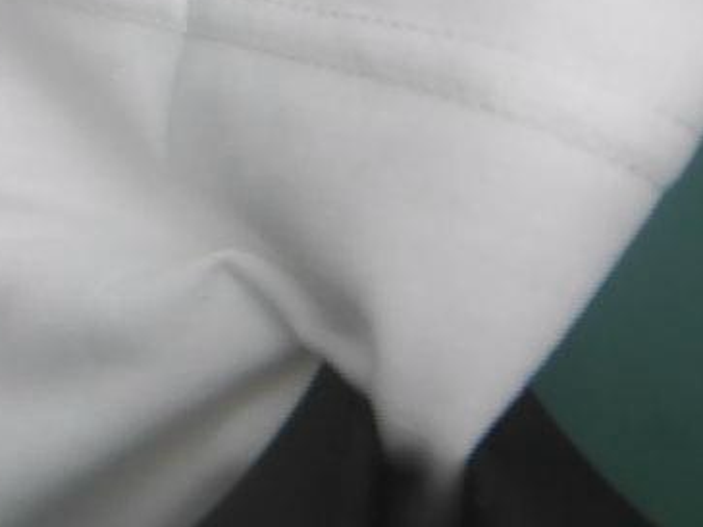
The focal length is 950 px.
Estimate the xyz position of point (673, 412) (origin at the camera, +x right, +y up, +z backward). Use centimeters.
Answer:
(7.5, -3.4, -22.5)

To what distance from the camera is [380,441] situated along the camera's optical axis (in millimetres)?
95

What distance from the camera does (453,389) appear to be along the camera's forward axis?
102 millimetres

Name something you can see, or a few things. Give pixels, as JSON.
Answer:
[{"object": "T-shirt", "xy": [270, 149]}]

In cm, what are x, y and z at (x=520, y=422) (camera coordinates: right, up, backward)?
(1.6, -1.5, -9.4)

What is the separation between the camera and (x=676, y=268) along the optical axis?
22.4 cm

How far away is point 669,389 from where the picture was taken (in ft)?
0.74

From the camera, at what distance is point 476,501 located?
0.279 feet

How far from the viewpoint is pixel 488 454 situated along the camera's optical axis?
8.9 cm

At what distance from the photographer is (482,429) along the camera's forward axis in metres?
0.09

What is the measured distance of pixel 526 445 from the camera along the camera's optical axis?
0.297 ft
